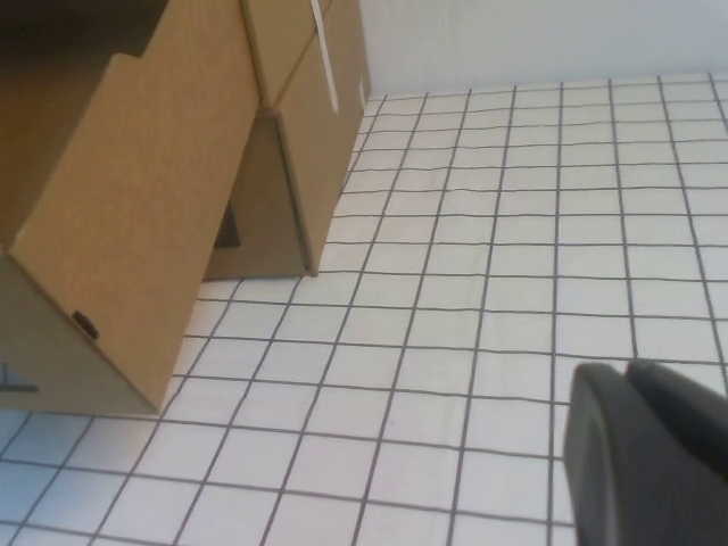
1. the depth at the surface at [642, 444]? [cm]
It's about 9.1 centimeters away.
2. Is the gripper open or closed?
I can't tell, because too little of the gripper is in view.
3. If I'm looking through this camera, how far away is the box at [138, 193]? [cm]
Around 30.0 centimeters.
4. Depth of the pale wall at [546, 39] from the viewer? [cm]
It's roughly 72.6 centimeters from the lens.
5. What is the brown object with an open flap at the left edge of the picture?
A cardboard box
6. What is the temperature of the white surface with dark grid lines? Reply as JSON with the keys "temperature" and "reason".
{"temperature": null, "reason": "A photo can't show how warm or cold the surface is."}
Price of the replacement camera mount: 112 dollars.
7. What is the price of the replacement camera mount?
The replacement camera mount costs 112 dollars.
